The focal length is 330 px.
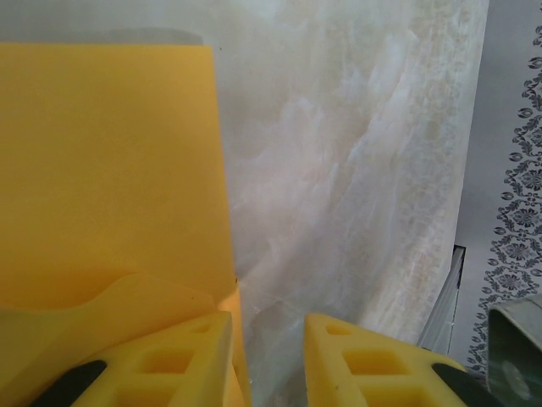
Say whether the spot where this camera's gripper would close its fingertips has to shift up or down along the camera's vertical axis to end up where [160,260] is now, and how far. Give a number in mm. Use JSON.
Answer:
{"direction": "up", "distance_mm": 22}

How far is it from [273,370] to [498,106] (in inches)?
18.70

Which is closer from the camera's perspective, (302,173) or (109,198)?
(109,198)

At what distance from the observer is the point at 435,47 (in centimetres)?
21.7

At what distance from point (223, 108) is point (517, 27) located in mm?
476

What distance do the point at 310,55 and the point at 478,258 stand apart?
1.883 feet

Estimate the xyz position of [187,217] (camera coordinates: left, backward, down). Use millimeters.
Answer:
(19, -81, 3)

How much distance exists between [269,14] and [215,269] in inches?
2.82

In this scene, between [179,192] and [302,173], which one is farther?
[302,173]

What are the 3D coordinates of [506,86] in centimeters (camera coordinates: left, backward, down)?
(-30.9, -42.3, -15.4)

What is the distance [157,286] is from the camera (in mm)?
76

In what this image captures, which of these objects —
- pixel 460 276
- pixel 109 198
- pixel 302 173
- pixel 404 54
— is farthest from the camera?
pixel 460 276

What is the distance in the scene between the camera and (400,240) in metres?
0.239

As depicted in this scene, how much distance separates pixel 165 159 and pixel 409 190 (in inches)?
7.89

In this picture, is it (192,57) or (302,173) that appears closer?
(192,57)

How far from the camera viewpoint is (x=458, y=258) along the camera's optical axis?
1.773ft

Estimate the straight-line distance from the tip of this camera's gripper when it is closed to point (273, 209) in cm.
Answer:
3.7

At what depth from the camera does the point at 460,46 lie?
10.53 inches

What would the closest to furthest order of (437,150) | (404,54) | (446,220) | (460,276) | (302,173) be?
1. (302,173)
2. (404,54)
3. (437,150)
4. (446,220)
5. (460,276)

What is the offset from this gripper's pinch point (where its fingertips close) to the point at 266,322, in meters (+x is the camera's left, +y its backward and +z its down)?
(0.001, -0.027, 0.008)

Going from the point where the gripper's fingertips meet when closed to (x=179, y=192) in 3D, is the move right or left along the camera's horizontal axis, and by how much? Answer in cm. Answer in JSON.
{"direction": "left", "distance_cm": 2.1}

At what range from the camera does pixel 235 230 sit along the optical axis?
98 millimetres

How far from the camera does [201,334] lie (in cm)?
7.5

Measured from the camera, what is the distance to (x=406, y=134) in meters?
0.204

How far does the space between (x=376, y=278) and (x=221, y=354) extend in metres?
0.158

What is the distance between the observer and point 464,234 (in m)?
0.543

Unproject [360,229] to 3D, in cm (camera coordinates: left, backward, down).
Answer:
(-4.9, -17.3, 1.2)
